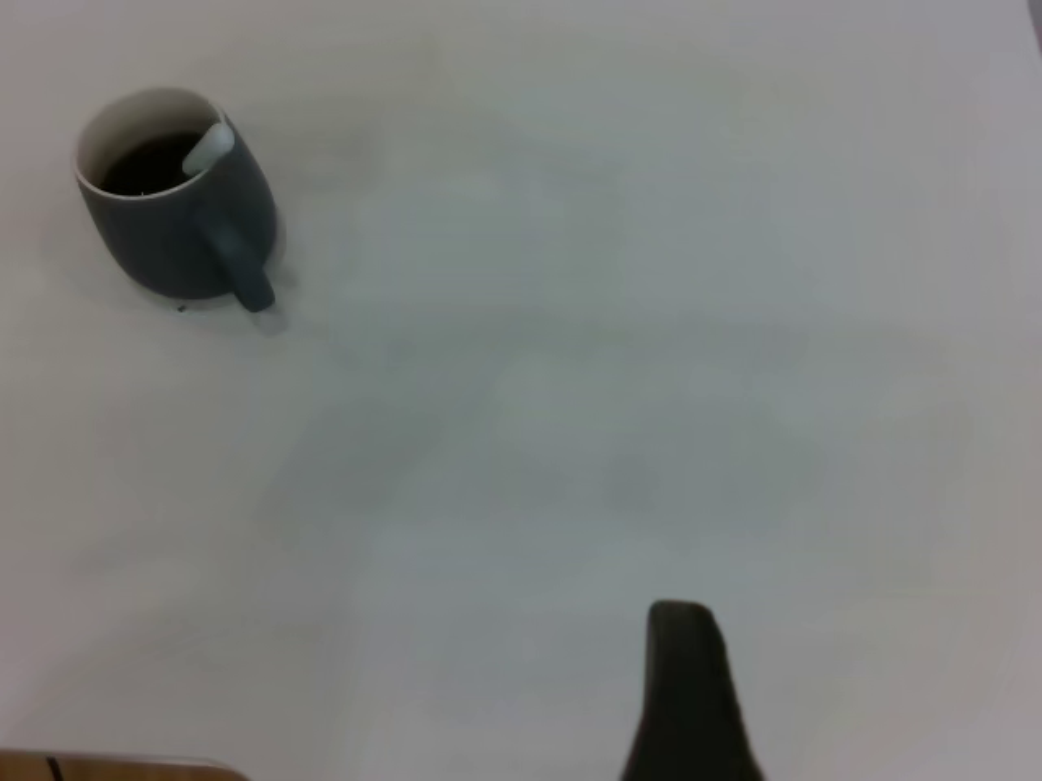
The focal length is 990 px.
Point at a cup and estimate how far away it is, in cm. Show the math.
Location: (171, 220)
Opposite edges: (107, 247), (260, 170)
Size in pixels = √((260 − 107)² + (247 − 170)²) = 171 px
Real size ≈ 9.5 cm
Distance = focal length × real size ÷ size in pixels = 990 × 9.5 ÷ 171 = 55.0 cm
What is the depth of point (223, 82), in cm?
68.1
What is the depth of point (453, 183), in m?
0.635
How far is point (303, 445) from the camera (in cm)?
54.6
